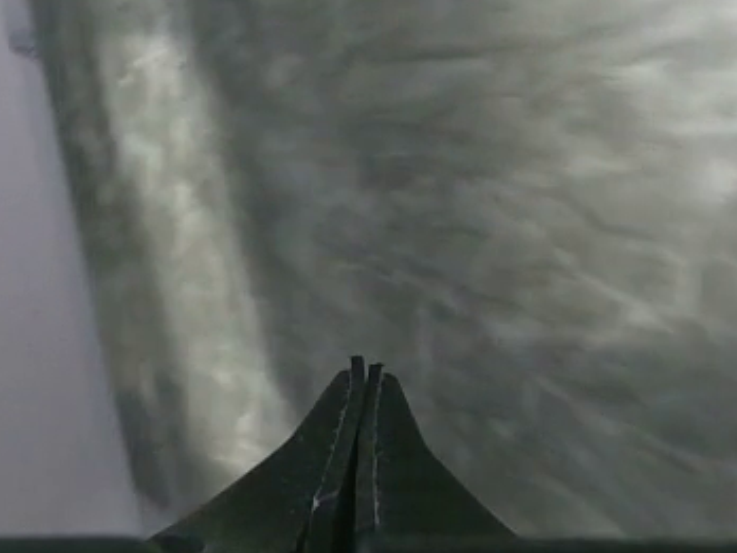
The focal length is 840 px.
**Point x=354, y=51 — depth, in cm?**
14.1cm.

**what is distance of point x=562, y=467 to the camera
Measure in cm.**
13.4cm.

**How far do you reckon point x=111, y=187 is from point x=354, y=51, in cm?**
13.3cm.

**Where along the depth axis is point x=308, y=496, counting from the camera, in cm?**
8.8cm.

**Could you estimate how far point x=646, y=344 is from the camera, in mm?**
112mm.

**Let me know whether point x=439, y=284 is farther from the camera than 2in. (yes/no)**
Yes.

